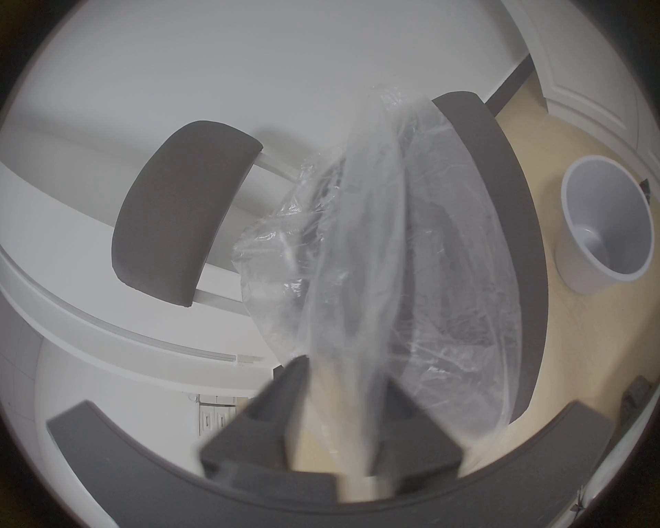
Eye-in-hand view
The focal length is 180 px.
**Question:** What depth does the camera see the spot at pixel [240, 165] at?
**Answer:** 32.5 cm

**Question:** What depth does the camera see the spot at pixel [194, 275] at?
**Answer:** 26.8 cm

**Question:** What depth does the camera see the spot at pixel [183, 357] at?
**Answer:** 67.7 cm

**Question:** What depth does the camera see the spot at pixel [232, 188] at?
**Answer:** 31.9 cm

